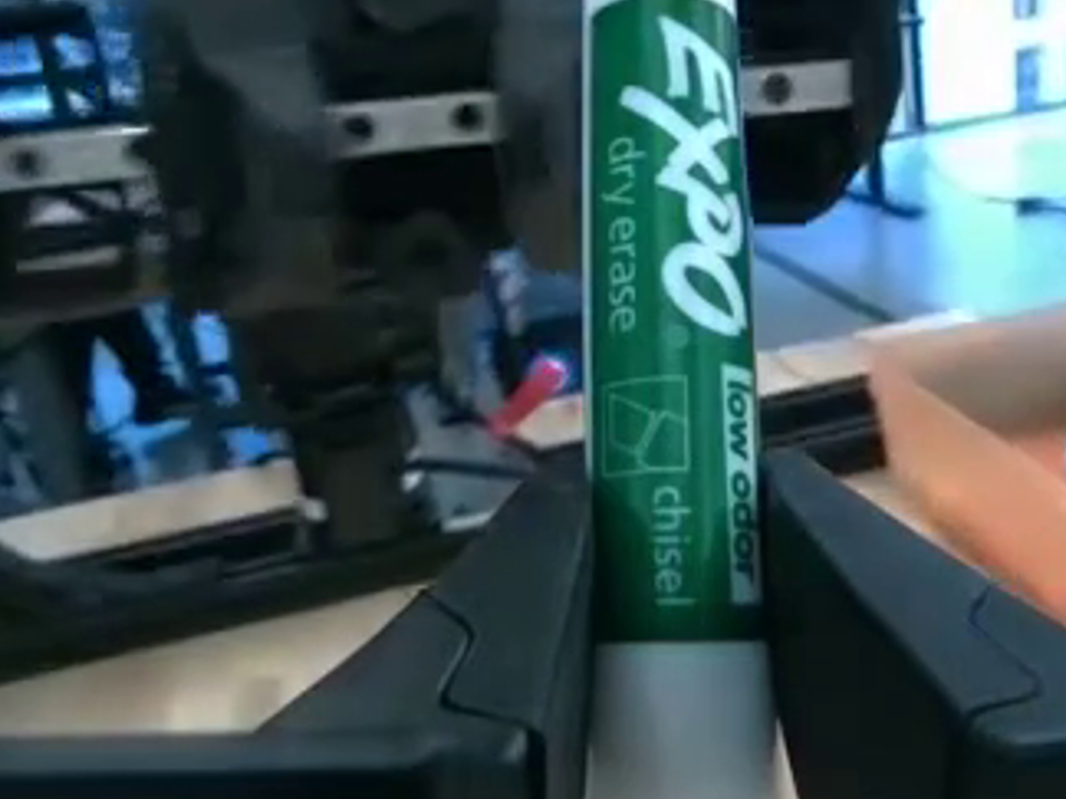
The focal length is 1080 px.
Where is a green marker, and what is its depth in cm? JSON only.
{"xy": [685, 734], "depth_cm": 9.1}
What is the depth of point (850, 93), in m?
0.216
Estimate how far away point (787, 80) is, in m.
0.213
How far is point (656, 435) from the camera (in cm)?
9.7
